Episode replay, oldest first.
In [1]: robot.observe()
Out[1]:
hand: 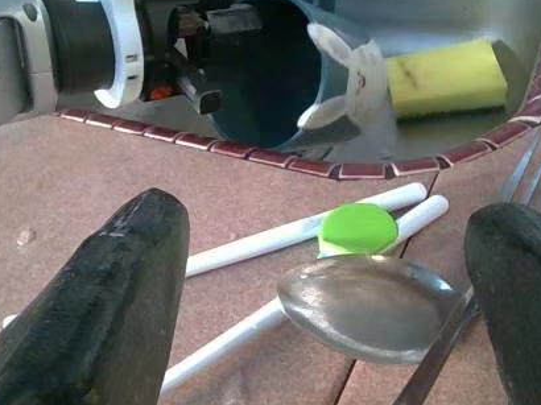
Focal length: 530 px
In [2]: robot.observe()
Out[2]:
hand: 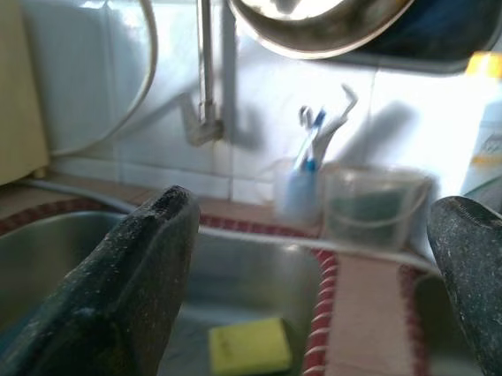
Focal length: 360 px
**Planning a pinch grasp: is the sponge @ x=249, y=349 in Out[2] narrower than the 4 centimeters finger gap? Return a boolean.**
false

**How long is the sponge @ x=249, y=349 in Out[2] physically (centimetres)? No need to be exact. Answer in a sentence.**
It's 10 centimeters long.

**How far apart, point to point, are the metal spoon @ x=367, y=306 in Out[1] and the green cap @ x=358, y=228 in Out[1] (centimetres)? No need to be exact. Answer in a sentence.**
It's about 3 centimeters.

